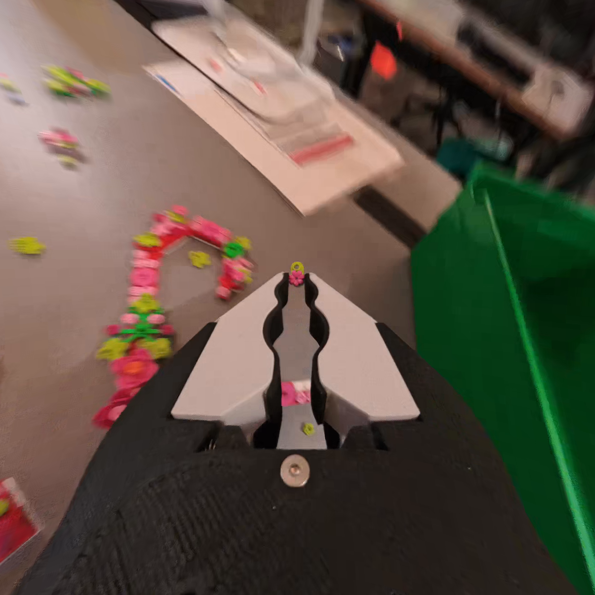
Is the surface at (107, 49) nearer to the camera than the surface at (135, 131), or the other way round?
surface at (135, 131)
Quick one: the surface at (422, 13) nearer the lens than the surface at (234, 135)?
nope
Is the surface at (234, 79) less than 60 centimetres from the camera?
yep
